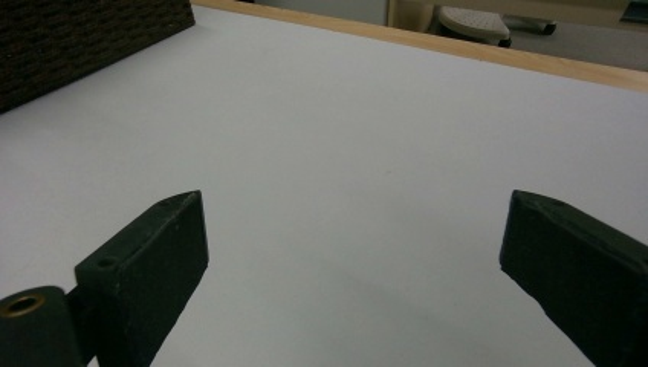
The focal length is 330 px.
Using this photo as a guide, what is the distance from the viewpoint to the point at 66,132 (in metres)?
0.33

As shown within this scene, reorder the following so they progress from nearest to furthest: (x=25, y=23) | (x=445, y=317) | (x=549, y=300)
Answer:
(x=549, y=300) → (x=445, y=317) → (x=25, y=23)

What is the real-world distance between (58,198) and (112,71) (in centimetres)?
22.7

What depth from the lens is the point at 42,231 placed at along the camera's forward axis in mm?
242

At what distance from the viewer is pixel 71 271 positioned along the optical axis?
21.7 cm

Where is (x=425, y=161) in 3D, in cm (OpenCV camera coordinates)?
(8.3, -1.8, 26.9)

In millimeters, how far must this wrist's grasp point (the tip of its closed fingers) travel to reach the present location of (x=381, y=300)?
101

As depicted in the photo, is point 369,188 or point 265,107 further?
point 265,107

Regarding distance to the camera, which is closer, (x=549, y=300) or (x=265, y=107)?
(x=549, y=300)

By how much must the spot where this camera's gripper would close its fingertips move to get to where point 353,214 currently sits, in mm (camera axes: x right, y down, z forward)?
(13, 16, 123)

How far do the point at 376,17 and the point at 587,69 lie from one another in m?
1.20

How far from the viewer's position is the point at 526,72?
1.171ft

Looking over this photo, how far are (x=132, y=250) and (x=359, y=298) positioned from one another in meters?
0.15

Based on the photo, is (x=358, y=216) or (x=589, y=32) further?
(x=589, y=32)

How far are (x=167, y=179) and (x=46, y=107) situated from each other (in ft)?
0.72

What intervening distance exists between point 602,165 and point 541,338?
16.1cm

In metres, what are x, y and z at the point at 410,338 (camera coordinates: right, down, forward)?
(0.046, 0.082, 0.174)

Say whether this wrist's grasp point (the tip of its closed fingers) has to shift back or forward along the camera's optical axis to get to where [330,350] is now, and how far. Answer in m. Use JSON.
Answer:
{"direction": "forward", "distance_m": 0.060}

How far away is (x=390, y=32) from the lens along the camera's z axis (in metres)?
0.49

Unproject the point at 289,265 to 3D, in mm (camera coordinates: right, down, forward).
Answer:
(-21, 52, 210)

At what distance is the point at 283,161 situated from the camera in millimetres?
280

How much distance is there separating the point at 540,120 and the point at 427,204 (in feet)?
0.50

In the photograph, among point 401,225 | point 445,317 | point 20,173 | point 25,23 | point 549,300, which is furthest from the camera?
point 25,23

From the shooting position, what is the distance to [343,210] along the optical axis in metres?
0.24

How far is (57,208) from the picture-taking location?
25.8 cm

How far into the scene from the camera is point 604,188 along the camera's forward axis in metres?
0.24

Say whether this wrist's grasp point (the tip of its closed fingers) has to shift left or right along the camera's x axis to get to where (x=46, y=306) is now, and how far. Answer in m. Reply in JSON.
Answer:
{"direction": "left", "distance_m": 0.057}
